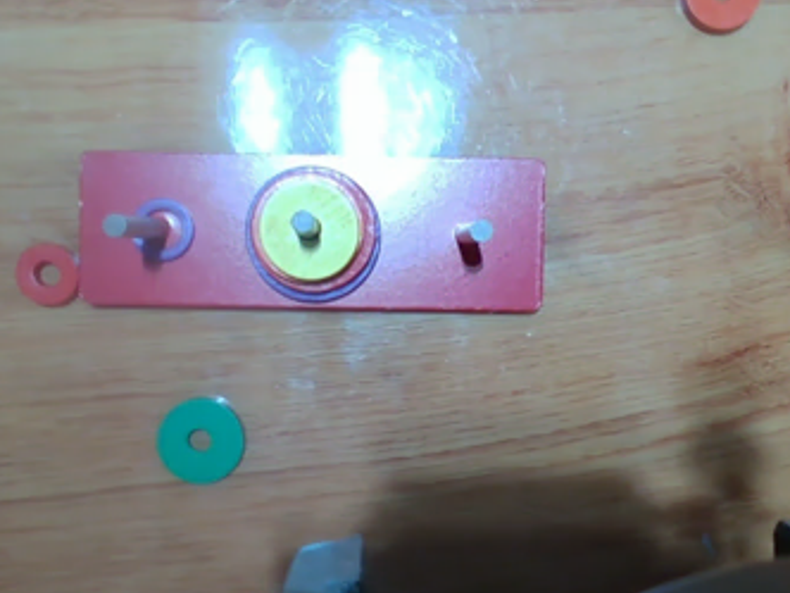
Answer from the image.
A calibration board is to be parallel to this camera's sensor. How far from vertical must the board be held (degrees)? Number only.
89
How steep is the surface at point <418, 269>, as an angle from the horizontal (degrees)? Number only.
2
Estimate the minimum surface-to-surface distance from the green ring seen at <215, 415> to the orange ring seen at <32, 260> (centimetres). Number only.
5.9
